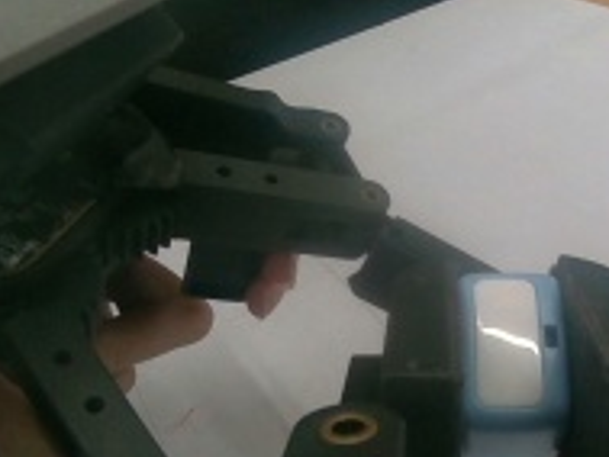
Is the blue-and-white stamp at 510,362 in excess of 190 mm from the lens? (Y/N) N
Is pixel 252,284 in excess of 420 mm from the lens? (Y/N) N
Is pixel 375,407 in excess of 30 mm from the lens? (Y/N) Y
Is pixel 414,313 in excess of 200 mm from the lens? (Y/N) N
Is pixel 507,448 in excess of 63 mm from the lens? (Y/N) Y
